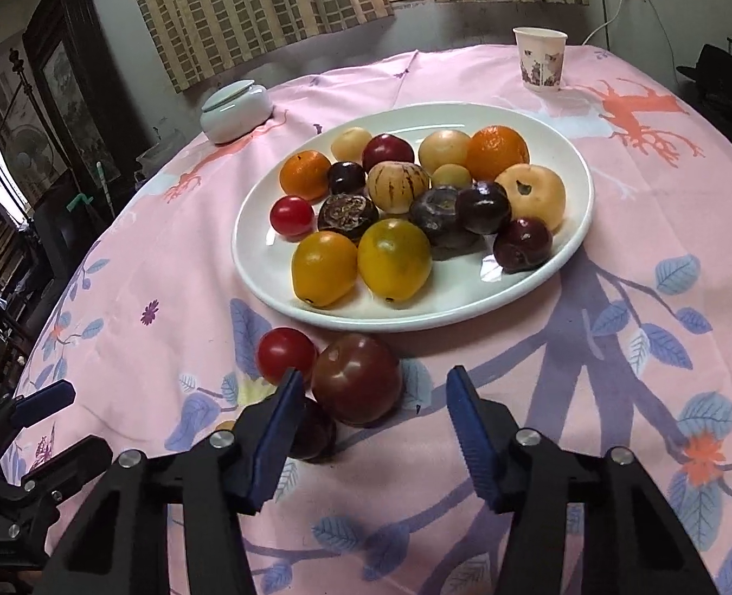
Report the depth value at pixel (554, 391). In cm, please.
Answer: Roughly 13 centimeters from the viewpoint.
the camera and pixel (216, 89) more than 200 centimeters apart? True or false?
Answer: False
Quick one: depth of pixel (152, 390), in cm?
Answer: Roughly 20 centimeters from the viewpoint.
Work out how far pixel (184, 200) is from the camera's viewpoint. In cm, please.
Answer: Maybe 39 centimeters.
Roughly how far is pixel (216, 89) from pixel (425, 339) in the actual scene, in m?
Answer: Straight line: 1.45 meters.
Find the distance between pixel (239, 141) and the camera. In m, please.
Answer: 0.49 meters or so.
